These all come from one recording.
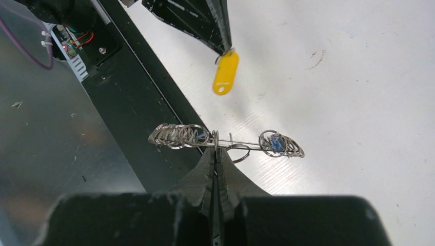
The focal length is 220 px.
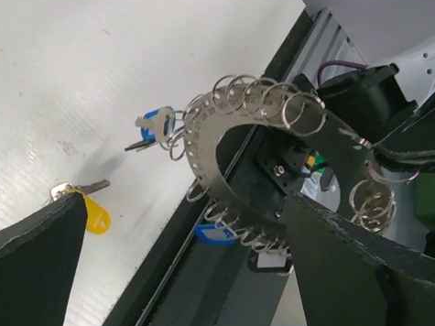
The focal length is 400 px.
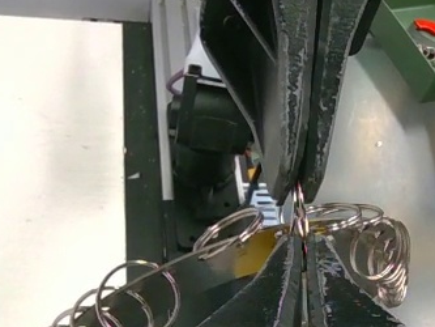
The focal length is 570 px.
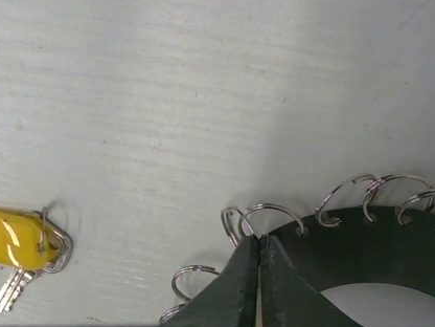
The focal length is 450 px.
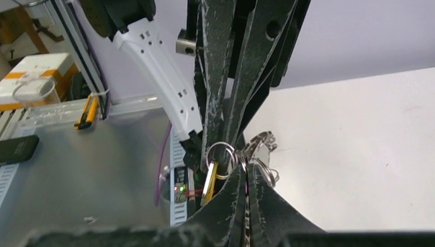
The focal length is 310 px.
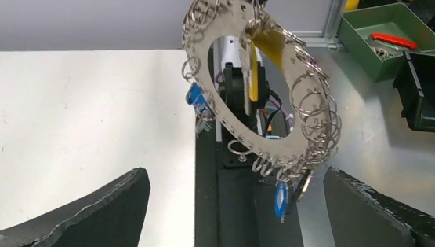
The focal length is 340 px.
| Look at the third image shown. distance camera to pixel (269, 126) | 156 millimeters |
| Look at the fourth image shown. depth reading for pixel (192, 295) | 174 millimeters |
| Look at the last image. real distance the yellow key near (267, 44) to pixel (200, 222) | 399 millimeters |
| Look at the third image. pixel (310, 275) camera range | 111 millimeters |
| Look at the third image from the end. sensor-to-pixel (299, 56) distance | 144 millimeters |
